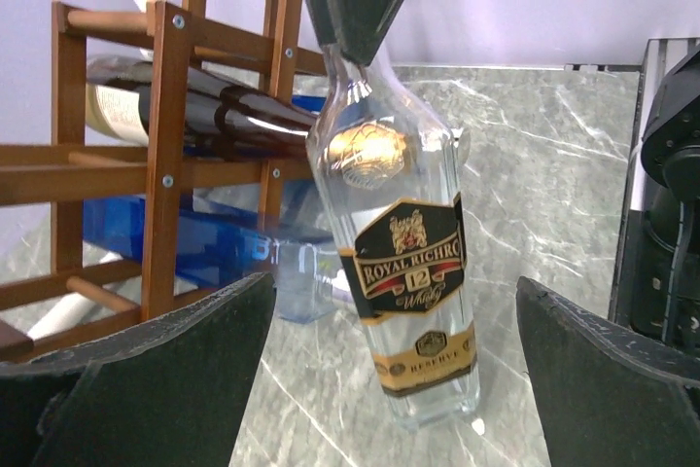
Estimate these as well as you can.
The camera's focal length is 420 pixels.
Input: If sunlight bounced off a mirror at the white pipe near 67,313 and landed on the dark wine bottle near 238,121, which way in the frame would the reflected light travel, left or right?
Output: right
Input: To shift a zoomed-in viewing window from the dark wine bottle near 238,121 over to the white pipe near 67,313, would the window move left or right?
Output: left
